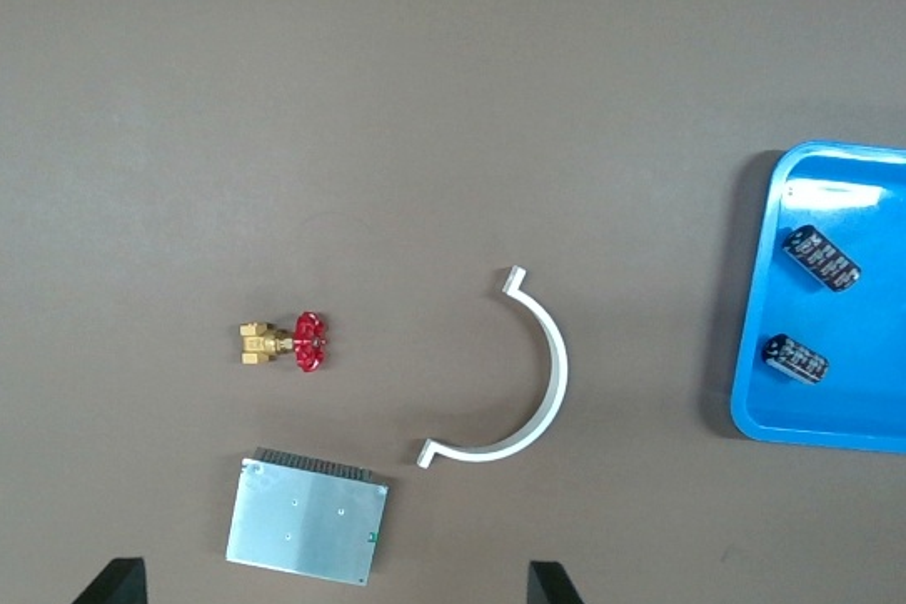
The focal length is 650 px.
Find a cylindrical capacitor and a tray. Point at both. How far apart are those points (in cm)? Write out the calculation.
Cylindrical capacitor: pixel (808, 246), depth ≈ 55.8 cm
Tray: pixel (841, 187), depth ≈ 57.4 cm
Gap across the image ≈ 6.9 cm
Depth gap = 57.4 - 55.8 = 1.6 cm
Total distance = sqrt(gap across the image^2 + depth gap^2) = sqrt(6.9^2 + 1.6^2) = 7.1 cm
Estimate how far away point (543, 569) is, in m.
0.142
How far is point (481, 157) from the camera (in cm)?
56.7
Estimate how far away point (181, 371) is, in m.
0.591
